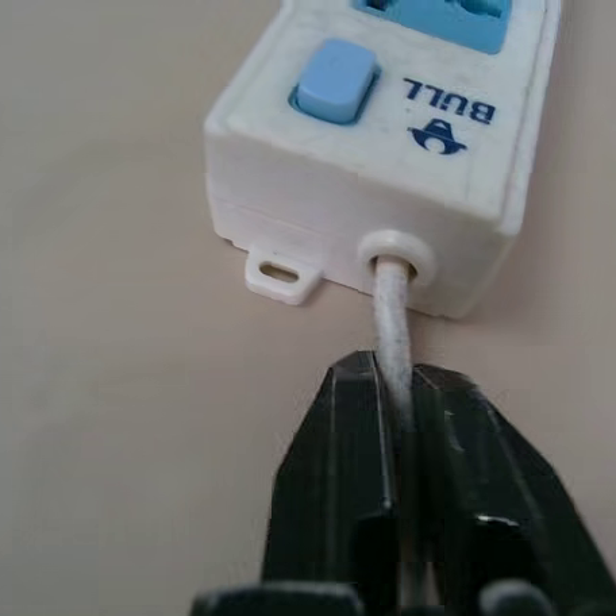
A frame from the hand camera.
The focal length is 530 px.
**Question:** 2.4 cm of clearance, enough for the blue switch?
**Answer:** yep

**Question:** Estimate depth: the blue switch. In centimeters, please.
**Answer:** From the viewpoint of this photo, the blue switch is 10.2 cm away.

